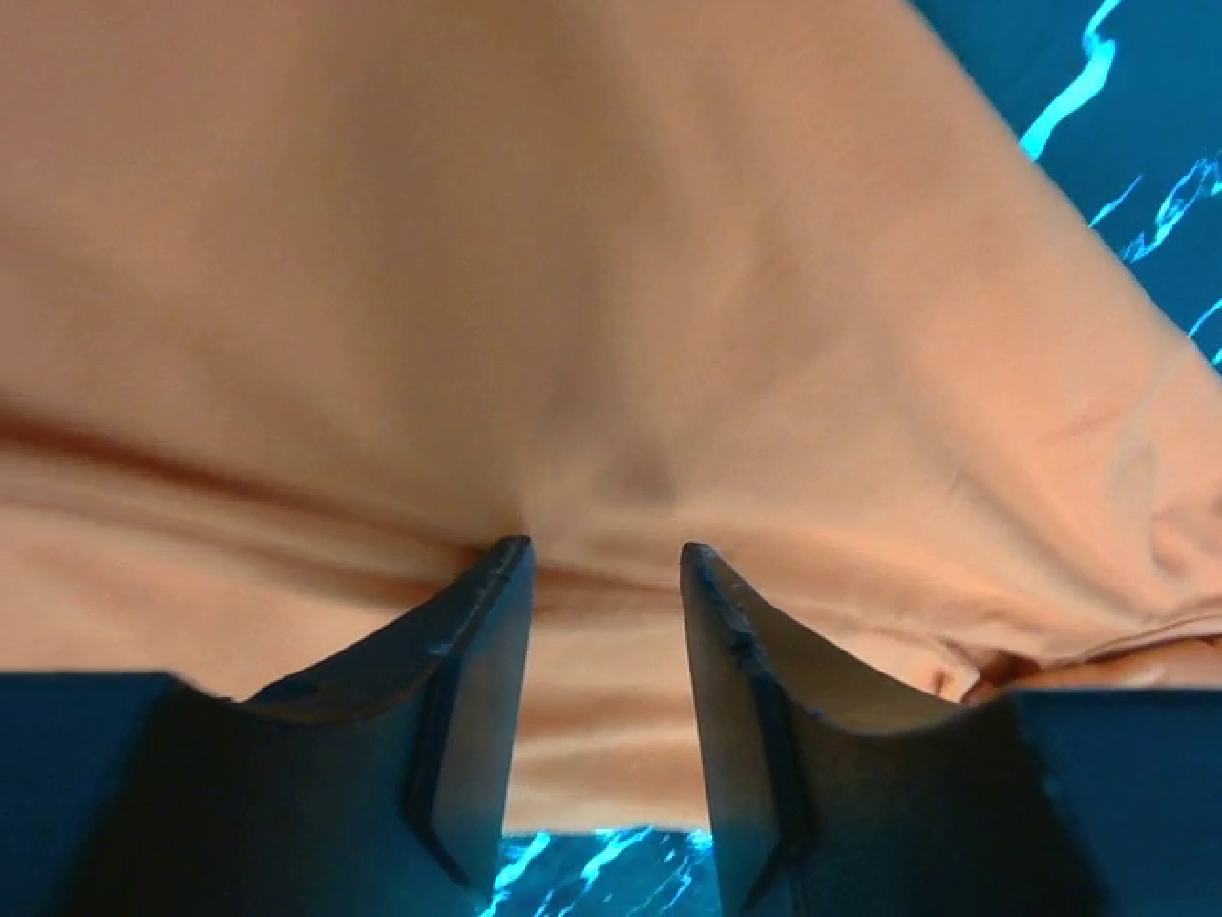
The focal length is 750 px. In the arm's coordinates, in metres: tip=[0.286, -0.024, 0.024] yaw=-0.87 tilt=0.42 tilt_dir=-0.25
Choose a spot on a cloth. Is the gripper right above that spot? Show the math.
Cloth: at (379, 287)
Where the gripper would land: (582, 518)
Gap right in the picture ≈ -0.033 m
Gap up in the picture ≈ 0.055 m
Picture right, in the arm's axes = (cos(yaw), sin(yaw)) = (cos(-0.87), sin(-0.87)) = (0.645, -0.764)
Picture up, in the arm's axes = (-sin(yaw), cos(yaw)) = (0.764, 0.645)
Move = gap right × picture right + gap up × picture up = -0.033 × (0.645, -0.764) + 0.055 × (0.764, 0.645) = (0.021, 0.061) m
Target = tip + move = (0.286, -0.024) + (0.021, 0.061) = (0.307, 0.037) m
Distance to move = √(0.021² + 0.061²) = 0.065 m
Lined up (within 0.02 m)? 0.065 ≥ 0.02, so no
